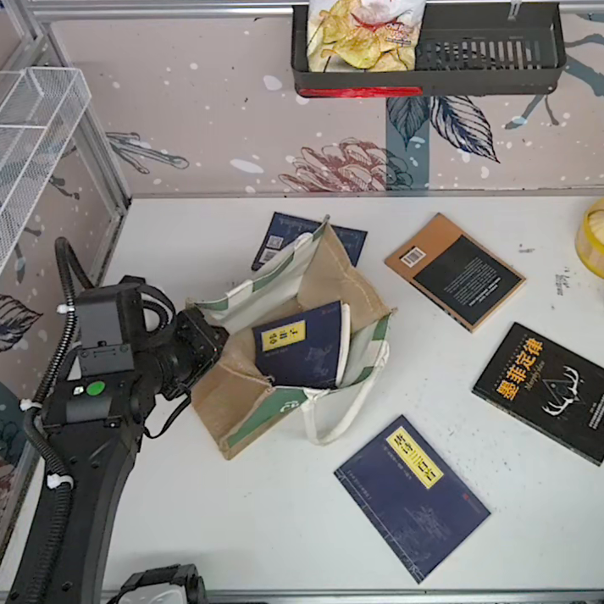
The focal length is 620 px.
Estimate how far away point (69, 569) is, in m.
0.431
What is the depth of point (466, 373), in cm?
98.3
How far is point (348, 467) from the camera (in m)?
0.875
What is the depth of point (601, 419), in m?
0.910
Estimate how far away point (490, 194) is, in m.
1.270
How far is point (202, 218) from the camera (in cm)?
120.8
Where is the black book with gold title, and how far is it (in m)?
(582, 406), 0.925 m
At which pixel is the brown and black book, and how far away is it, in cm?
(440, 258), 111.2 cm
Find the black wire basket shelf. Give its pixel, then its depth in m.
(490, 48), 0.958 m
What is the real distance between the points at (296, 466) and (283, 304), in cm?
26.3
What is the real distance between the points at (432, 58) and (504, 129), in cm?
20.5
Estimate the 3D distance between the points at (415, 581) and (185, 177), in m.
0.853
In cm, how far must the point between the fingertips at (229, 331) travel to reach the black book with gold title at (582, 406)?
53.1
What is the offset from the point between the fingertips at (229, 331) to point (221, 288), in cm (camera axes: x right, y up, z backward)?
-0.4, 5.8, 2.3
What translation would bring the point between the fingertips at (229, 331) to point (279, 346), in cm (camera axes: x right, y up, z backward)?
4.0, -4.4, -15.7
